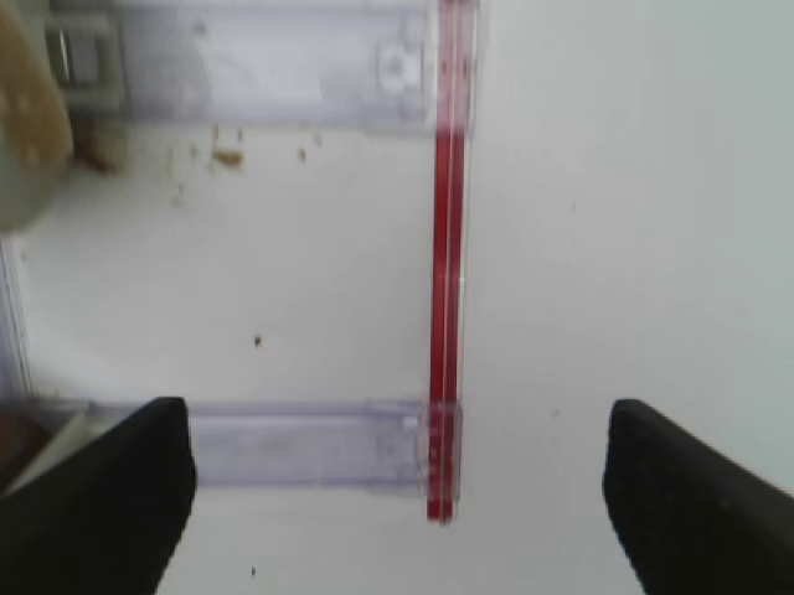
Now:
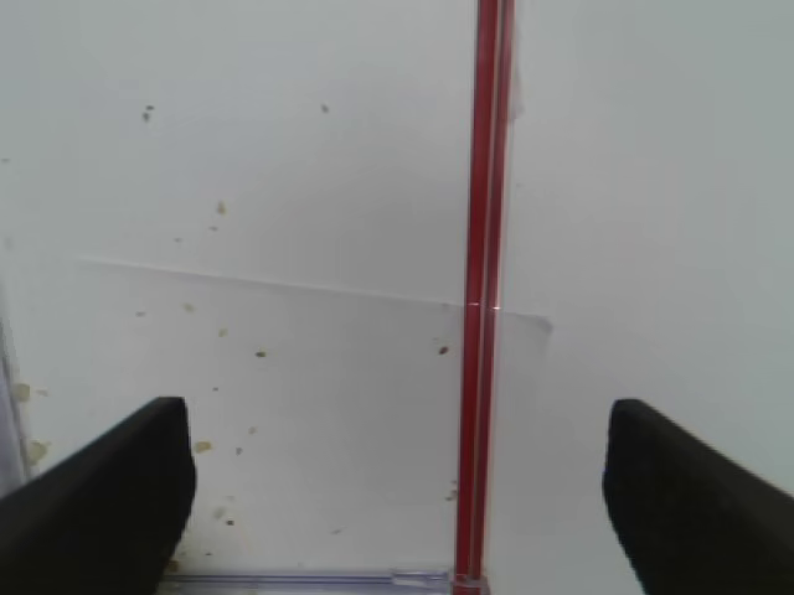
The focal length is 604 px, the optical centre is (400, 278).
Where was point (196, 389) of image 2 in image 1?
out of view
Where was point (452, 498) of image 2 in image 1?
out of view
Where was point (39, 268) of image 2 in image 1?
out of view
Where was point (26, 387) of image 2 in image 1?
out of view
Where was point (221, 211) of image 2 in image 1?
out of view
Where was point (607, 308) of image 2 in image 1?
out of view
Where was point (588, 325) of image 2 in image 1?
out of view
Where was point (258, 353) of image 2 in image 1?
out of view
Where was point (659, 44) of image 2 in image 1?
out of view
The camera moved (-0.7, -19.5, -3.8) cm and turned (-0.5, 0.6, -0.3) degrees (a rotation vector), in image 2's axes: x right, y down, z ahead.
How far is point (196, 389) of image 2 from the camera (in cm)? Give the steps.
In image 1: out of view, so can't triangulate
Depth by eye ~ 21.1 cm
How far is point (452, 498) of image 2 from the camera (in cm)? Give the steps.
In image 1: out of view, so can't triangulate
Depth by eye ~ 22.6 cm
